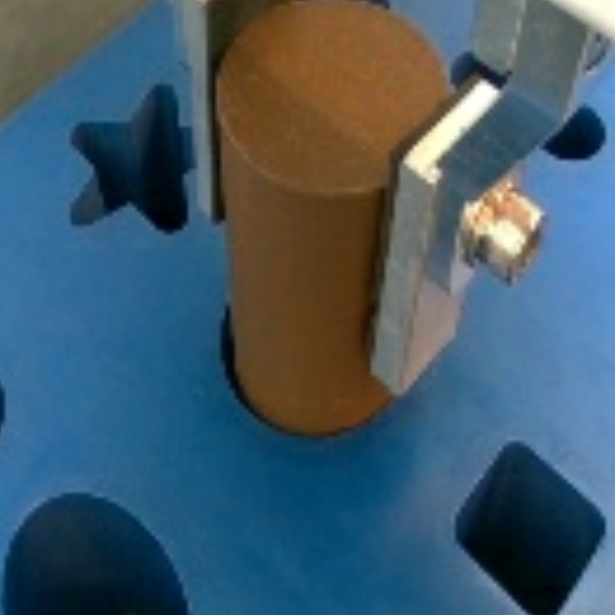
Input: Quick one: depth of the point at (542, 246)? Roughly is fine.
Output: The point at (542, 246) sits about 18 cm away.
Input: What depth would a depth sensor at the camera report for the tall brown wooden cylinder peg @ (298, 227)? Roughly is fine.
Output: It's about 13 cm away.
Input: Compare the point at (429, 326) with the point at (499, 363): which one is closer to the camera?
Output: The point at (429, 326) is closest.
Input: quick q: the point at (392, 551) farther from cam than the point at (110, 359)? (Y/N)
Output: N
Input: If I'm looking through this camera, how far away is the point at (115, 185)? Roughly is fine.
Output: Around 22 cm.
